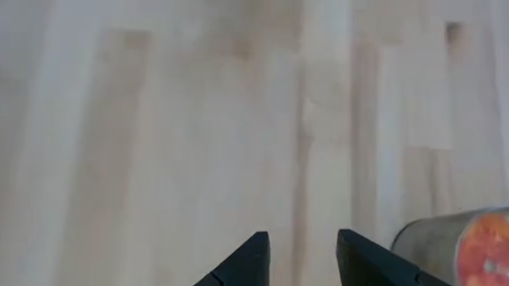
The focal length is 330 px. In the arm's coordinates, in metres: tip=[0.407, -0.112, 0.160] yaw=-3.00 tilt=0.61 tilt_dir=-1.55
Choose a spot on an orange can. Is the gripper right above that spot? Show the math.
Orange can: at (495, 251)
Where the gripper would land: (267, 257)
Offset right in the image ≈ 0.128 m
Offset up in the image ≈ 0.001 m
Image right, in the arm's axes = (cos(yaw), sin(yaw)) = (cos(-3.00), sin(-3.00)) = (-0.990, -0.141)
Image up, in the arm's axes = (-sin(yaw), cos(yaw)) = (0.141, -0.990)
Move = offset right × image right + offset up × image up = 0.128 × (-0.990, -0.141) + 0.001 × (0.141, -0.990) = (-0.127, -0.019) m
Target = tip + move = (0.407, -0.112) + (-0.127, -0.019) = (0.280, -0.131) m
Length of the move = √((-0.127)² + (-0.019)²) = 0.128 m
Lined up (within 0.02 m)? 0.128 ≥ 0.02, so no
